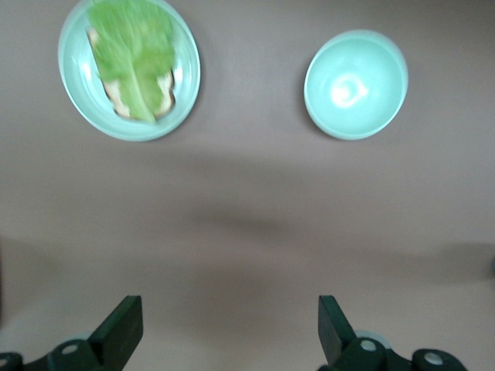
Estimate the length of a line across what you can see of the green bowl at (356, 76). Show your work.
True size ≈ 13.5 cm
Edges: (311, 62), (400, 106)
Size in the image = √((400 − 311)² + (106 − 62)²) = 99 px
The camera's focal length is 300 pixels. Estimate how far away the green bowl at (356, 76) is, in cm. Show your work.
Distance from the camera = focal length × true size / size in the image = 300 × 13.5 / 99 = 40.9 cm
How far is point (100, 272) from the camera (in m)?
0.527
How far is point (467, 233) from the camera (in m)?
0.505
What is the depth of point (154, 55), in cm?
41.2
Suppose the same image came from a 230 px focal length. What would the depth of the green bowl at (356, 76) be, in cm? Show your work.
Distance from the camera = focal length × true size / size in the image = 230 × 13.5 / 99 = 31.4 cm
